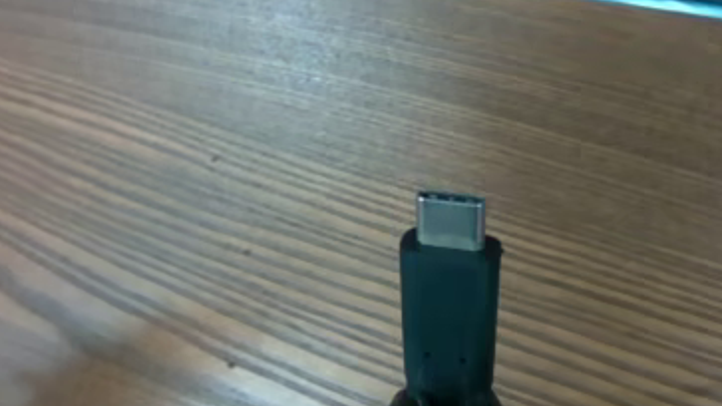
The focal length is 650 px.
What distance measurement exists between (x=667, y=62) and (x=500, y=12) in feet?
0.267

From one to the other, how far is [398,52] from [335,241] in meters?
0.101

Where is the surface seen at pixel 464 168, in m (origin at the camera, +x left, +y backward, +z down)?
(-0.051, -0.309, -0.017)

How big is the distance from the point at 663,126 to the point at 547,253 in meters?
0.078

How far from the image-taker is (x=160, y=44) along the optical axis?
37.6cm

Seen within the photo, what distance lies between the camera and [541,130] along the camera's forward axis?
295mm

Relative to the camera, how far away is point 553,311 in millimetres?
294

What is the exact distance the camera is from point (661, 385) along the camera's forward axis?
276 mm

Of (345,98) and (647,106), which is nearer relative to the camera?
(647,106)

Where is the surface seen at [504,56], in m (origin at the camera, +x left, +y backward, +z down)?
(-0.069, -0.302, -0.070)

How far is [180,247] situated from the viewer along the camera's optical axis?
0.371m

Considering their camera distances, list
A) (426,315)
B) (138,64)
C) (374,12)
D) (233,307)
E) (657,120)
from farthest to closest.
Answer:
(138,64)
(233,307)
(374,12)
(657,120)
(426,315)

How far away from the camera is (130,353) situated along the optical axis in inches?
15.14

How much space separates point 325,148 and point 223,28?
9.0 cm

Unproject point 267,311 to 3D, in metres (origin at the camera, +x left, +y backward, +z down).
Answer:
(0.047, -0.351, 0.057)

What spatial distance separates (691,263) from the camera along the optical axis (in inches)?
10.65

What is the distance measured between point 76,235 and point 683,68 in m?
0.341

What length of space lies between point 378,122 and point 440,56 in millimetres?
45

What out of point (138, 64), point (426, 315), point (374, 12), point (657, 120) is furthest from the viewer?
point (138, 64)

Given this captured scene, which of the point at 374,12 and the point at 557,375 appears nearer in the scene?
the point at 557,375

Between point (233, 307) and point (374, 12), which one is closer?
point (374, 12)

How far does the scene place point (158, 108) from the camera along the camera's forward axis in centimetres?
37.7

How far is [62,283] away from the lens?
0.402m
